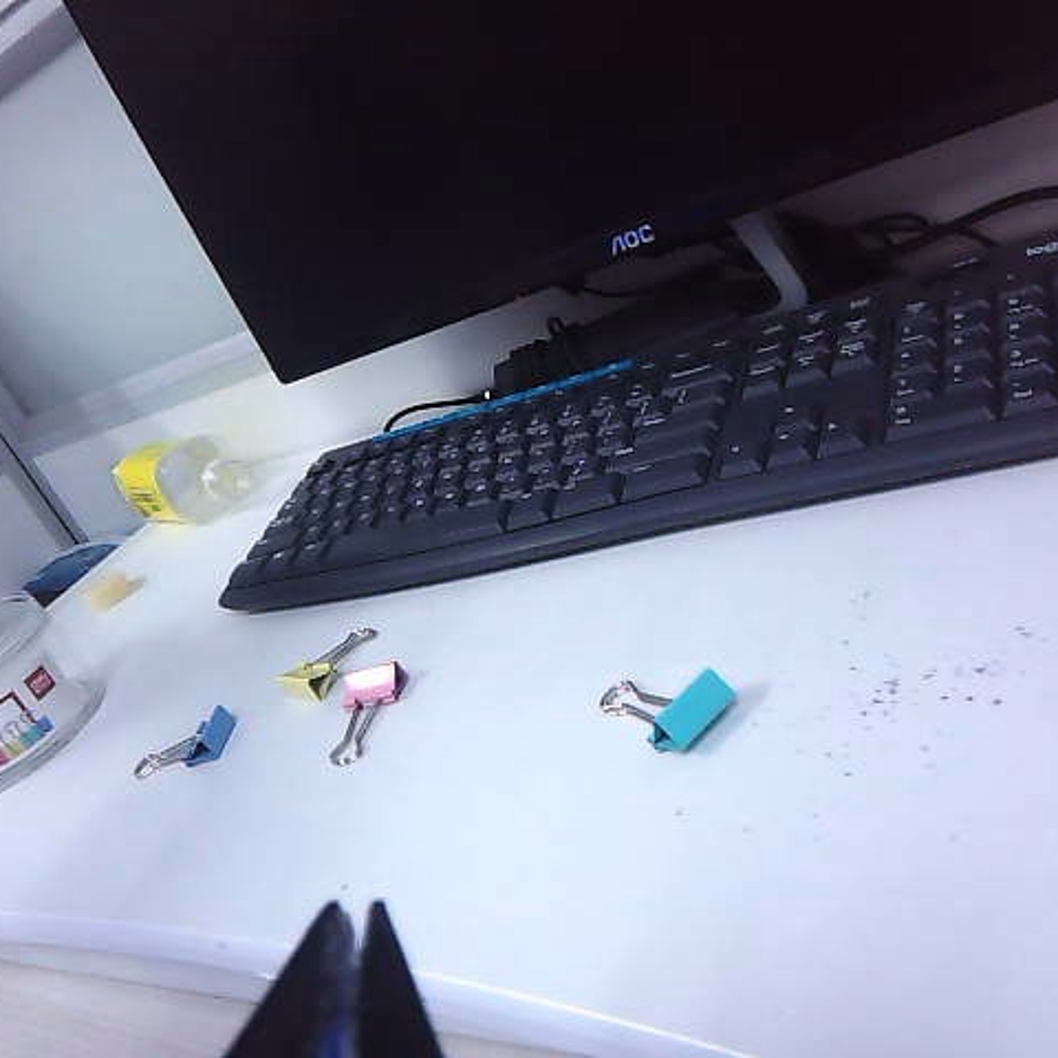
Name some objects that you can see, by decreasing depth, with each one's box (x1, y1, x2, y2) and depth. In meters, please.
clear bottle: [112, 436, 251, 522], 0.718 m
yellow binder clip: [276, 628, 377, 701], 0.441 m
blue binder clip: [134, 705, 236, 780], 0.435 m
pink binder clip: [328, 661, 408, 767], 0.410 m
teal binder clip: [600, 668, 736, 752], 0.297 m

